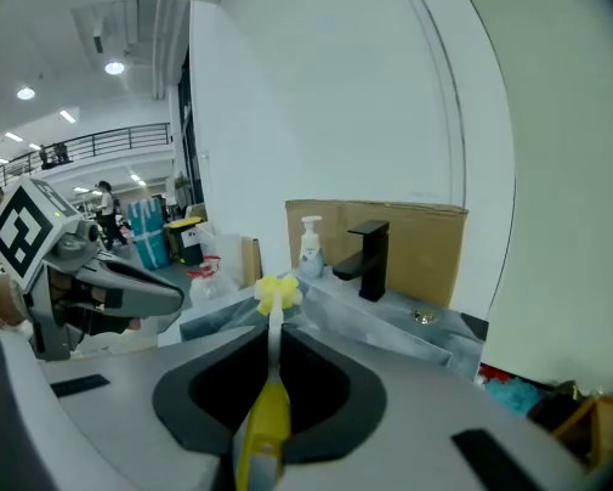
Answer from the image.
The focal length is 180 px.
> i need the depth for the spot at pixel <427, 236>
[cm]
36.8 cm
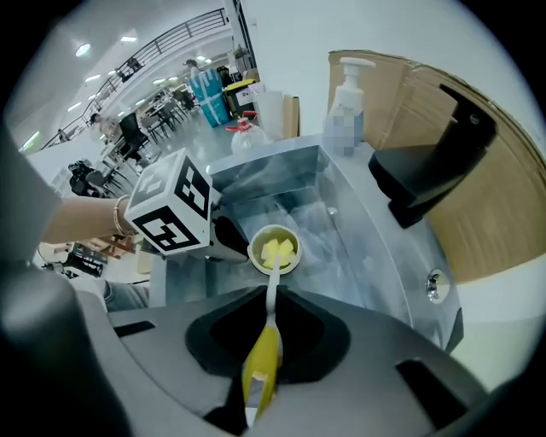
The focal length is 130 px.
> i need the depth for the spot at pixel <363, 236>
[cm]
18.9 cm
